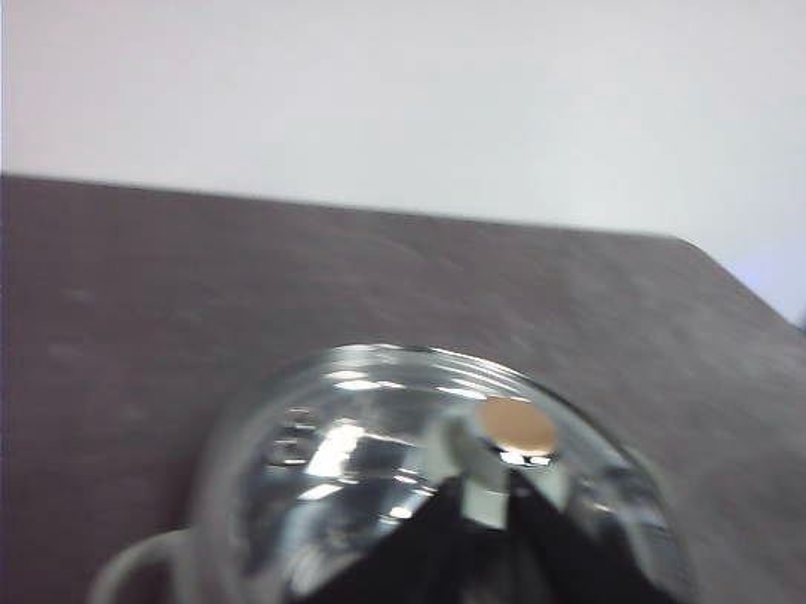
Tell me how much farther the gripper must advance to line up with the lid near (340, 462). Reply in plain English. Answer: 185 millimetres from the fingertips.
Could you work out how far sideways the hand needs to shift to line up with the lid near (340, 462)? Reply in plain English. Answer: 73 millimetres left, more or less.
Is the knob near (518, 428) located at the right of the gripper, in this picture? Write 1 for yes and 0 for no. Answer: 1
